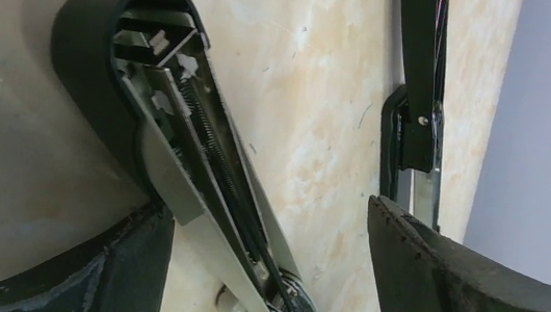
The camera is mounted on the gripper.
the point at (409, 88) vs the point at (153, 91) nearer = the point at (153, 91)
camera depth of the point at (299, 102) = 20.6 cm
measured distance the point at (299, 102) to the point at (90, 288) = 14.1 cm
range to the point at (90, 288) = 8.2 cm
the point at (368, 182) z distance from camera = 30.0 cm
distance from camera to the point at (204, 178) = 12.8 cm
